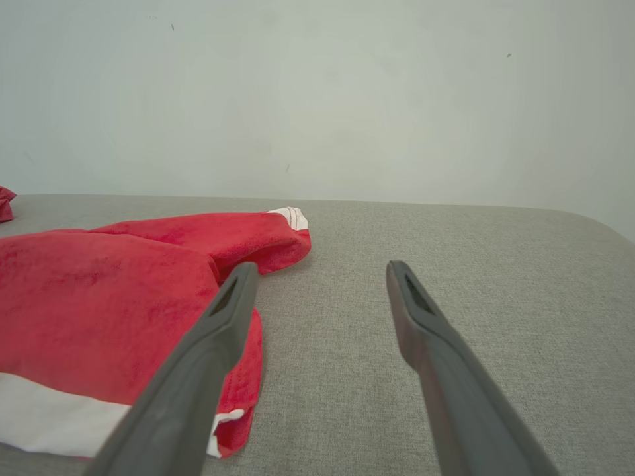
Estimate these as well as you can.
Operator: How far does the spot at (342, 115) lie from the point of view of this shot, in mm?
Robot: 611
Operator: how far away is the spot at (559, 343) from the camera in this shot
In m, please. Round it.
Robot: 0.22
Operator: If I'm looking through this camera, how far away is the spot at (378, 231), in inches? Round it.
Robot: 15
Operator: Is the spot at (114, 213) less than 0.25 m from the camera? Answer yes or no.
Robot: no
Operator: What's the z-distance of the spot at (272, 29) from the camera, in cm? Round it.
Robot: 57
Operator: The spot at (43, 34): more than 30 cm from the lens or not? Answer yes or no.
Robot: yes
